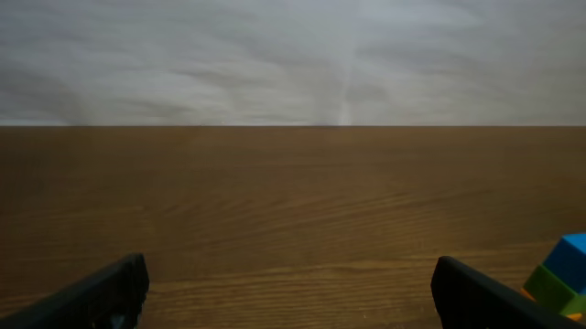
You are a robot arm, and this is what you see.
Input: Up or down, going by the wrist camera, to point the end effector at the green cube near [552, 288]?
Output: Down
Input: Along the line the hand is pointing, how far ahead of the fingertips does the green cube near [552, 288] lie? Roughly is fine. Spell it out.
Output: Ten centimetres
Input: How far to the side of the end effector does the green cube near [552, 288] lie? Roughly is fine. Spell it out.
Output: Right by nineteen centimetres
